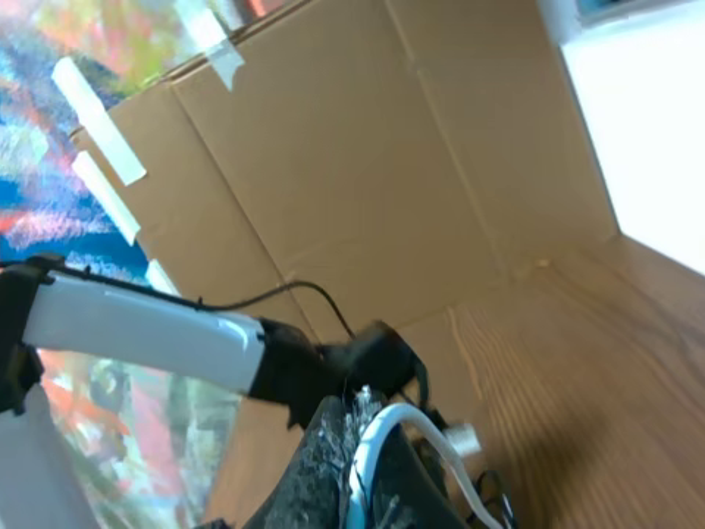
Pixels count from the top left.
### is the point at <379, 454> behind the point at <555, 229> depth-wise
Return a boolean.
false

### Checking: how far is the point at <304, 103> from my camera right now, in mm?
about 806 mm

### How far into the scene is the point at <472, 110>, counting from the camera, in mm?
about 805 mm

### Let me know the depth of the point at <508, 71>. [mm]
about 781 mm

